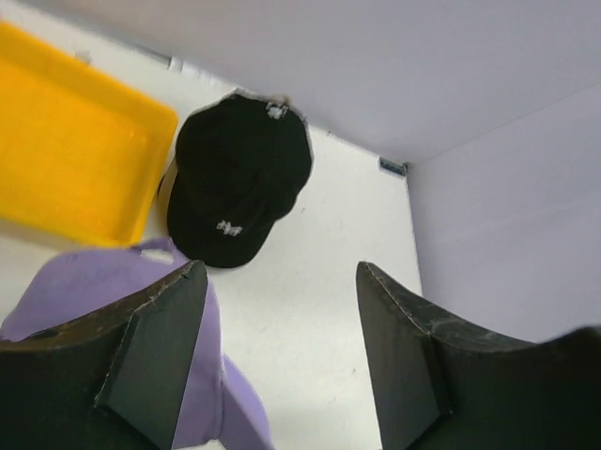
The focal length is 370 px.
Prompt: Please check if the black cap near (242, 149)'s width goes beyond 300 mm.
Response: No.

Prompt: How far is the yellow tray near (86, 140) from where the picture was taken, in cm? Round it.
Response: 55 cm.

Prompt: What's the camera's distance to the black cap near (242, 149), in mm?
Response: 437 mm.

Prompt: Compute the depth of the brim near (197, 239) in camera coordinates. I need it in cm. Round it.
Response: 55 cm.

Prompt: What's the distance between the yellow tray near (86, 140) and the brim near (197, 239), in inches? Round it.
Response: 9 in.

